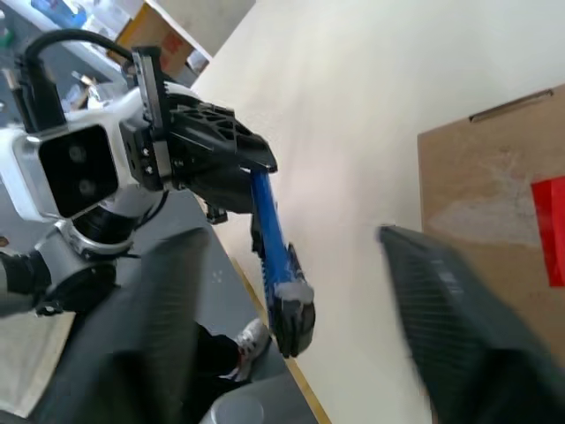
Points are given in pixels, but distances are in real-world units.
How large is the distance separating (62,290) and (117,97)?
205 millimetres

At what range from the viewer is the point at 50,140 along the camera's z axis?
15.9cm

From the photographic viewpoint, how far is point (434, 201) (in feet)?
0.548

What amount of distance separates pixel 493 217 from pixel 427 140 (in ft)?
0.196

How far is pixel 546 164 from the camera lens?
0.138 m

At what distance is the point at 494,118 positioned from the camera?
16.5cm

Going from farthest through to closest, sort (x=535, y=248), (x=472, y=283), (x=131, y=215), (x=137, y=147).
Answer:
(x=131, y=215) > (x=137, y=147) > (x=535, y=248) > (x=472, y=283)

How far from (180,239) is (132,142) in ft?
0.367

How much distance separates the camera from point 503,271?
0.132 metres

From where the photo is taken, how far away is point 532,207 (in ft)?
0.442

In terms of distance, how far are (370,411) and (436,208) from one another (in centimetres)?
11.5

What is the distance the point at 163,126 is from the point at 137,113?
0.026 m

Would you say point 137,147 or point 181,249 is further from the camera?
point 137,147

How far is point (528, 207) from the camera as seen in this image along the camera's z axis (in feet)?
0.445

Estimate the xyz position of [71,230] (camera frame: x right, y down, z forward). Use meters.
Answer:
(-0.182, 0.016, 0.309)

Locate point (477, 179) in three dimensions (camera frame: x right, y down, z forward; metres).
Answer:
(0.093, -0.015, 0.157)

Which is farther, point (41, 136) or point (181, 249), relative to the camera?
point (41, 136)

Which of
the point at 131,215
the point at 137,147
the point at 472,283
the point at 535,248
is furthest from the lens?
the point at 131,215

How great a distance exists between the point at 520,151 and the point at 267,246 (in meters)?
0.119

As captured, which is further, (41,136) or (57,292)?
(57,292)

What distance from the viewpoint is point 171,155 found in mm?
188

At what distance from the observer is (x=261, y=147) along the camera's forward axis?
158mm

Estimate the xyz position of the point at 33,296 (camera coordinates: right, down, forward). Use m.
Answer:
(-0.220, 0.077, 0.313)
